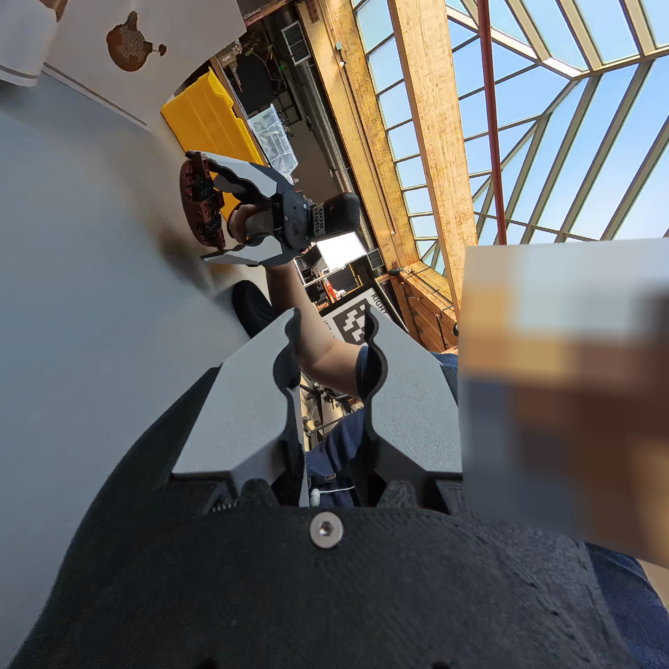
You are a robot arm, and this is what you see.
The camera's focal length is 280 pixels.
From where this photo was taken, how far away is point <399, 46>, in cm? Around 351.6 cm.
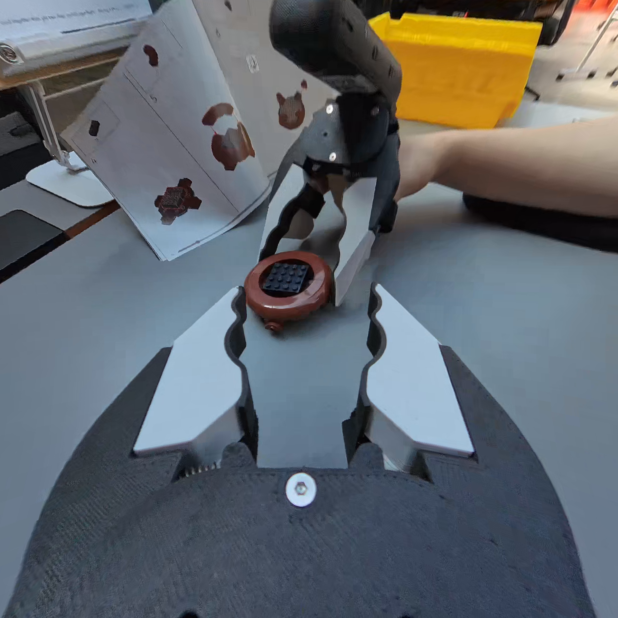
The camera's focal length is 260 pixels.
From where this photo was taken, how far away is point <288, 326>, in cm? Around 22.3 cm.
